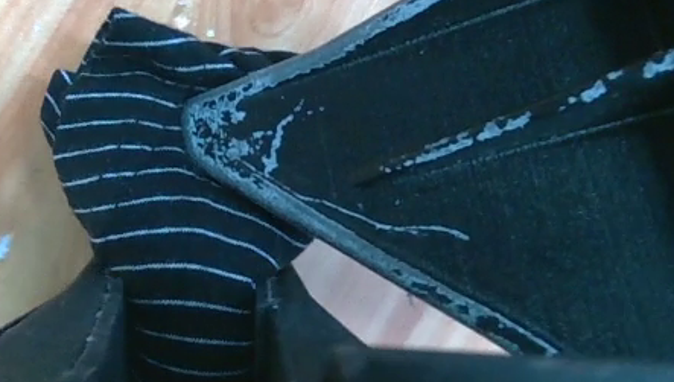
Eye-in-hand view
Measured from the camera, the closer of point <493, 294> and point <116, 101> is point <493, 294>.
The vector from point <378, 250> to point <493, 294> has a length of 0.018 m.
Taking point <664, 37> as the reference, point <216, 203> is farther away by 0.025 m.
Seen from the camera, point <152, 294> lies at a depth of 0.114 m.
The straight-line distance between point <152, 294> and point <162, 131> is 0.030 m.
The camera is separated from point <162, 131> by 0.120 m.
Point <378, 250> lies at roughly 0.104 m from the camera.
